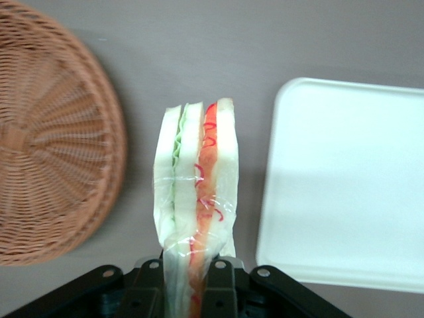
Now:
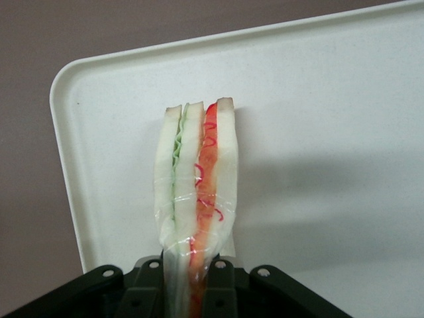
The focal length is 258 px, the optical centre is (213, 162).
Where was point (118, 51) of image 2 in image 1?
[329, 77]
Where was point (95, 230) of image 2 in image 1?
[273, 191]
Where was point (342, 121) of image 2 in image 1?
out of view
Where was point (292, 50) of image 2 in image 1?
out of view
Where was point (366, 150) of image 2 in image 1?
out of view
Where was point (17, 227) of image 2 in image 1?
hidden
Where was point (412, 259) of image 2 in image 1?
out of view
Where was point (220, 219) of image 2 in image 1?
moved
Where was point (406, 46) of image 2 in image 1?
out of view
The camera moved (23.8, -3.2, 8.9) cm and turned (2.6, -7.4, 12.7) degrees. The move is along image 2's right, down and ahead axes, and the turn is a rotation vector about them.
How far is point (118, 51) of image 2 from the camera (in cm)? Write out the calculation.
Match in image 1: (329, 77)
Lens distortion: small
With the camera's turn undone = (329, 77) rotated by (-2.6, 7.4, -12.7) degrees = (347, 57)
Parallax in x = 347 - 118 = 229 px
Pixels from centre = 347 - 213 = 134 px
Depth = (focal length * move right - pixels from centre * move ahead) / parallax = (258 * 23.8 - 134 * 8.9) / 229 = (6140.4 - 1192.6) / 229 = 4947.8 / 229 = 21.6 cm
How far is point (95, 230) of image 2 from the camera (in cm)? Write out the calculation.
Match in image 1: (273, 191)
Lens distortion: small
With the camera's turn undone = (273, 191) rotated by (-2.6, 7.4, -12.7) degrees = (316, 186)
Parallax in x = 316 - 95 = 221 px
Pixels from centre = 316 - 213 = 103 px
Depth = (focal length * move right - pixels from centre * move ahead) / parallax = (258 * 23.8 - 103 * 8.9) / 221 = (6140.4 - 916.7) / 221 = 5223.7 / 221 = 23.6 cm
